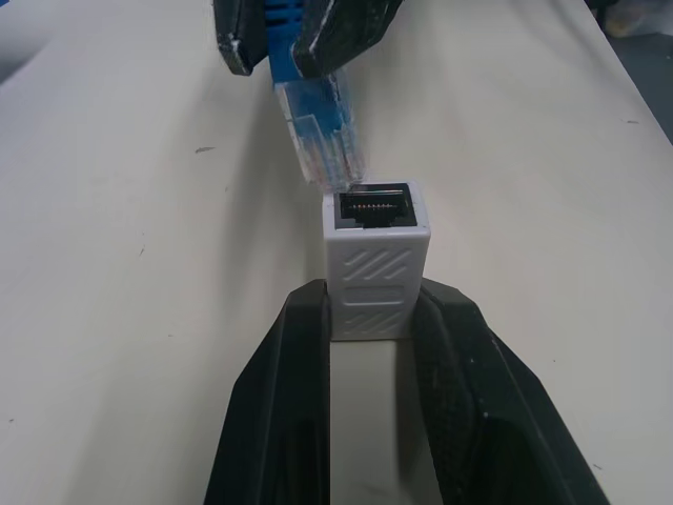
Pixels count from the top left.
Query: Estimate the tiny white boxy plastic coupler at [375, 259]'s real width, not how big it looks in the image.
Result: 0.7 inches
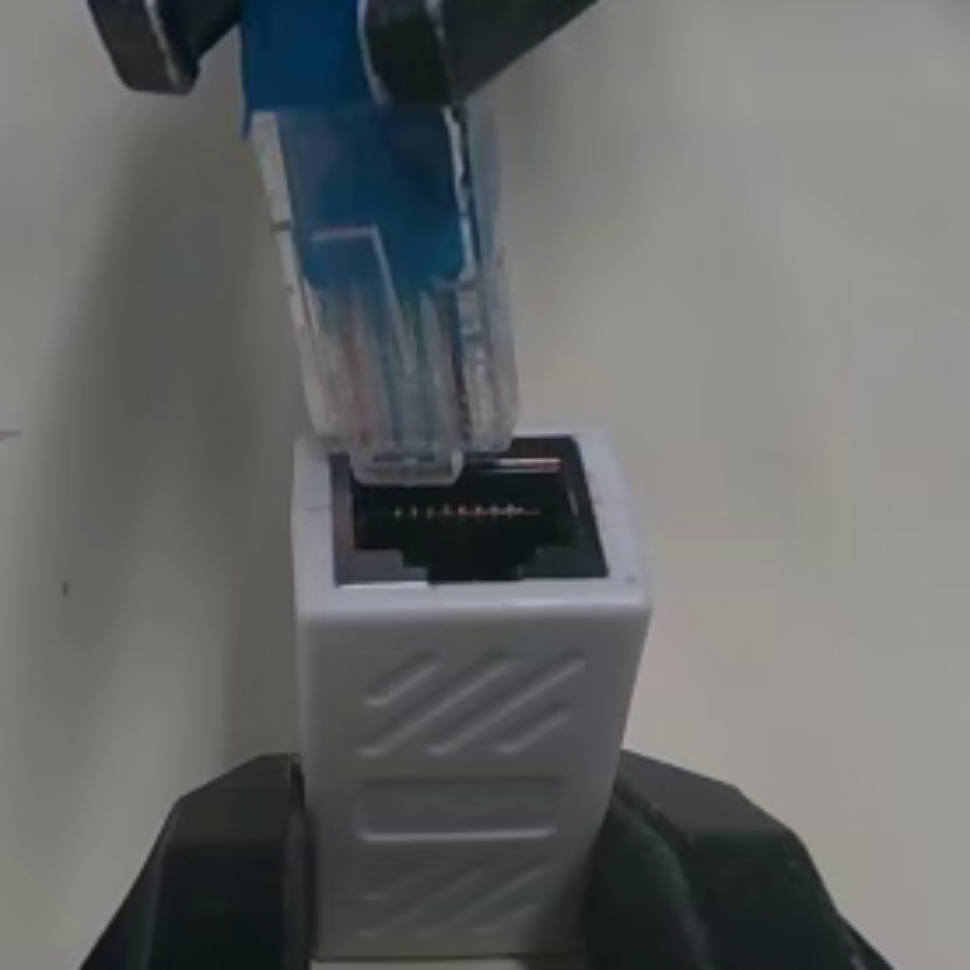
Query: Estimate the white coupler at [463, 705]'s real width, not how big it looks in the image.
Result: 0.8 inches
